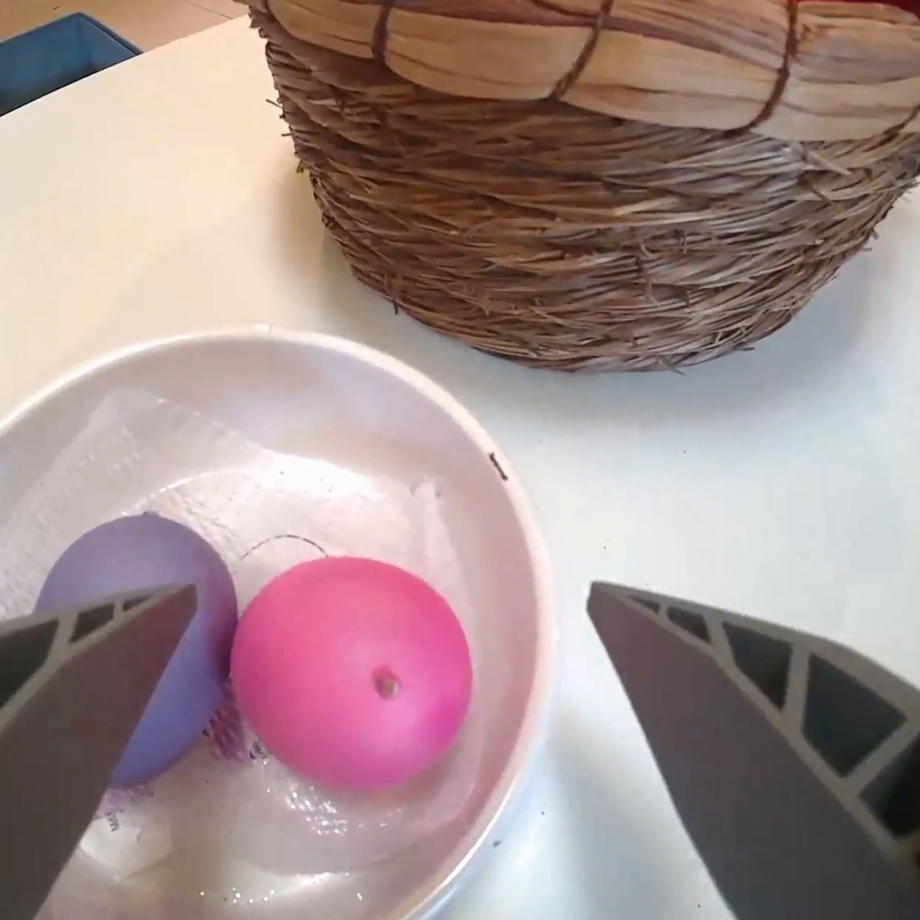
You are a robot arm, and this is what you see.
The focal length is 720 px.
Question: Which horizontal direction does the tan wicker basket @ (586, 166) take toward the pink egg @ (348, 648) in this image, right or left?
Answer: left

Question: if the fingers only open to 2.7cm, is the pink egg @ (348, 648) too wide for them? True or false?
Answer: True

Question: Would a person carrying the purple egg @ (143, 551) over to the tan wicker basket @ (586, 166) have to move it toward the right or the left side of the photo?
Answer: right

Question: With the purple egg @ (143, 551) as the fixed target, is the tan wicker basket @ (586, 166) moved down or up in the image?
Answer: down

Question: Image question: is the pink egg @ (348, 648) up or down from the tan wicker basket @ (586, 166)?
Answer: down

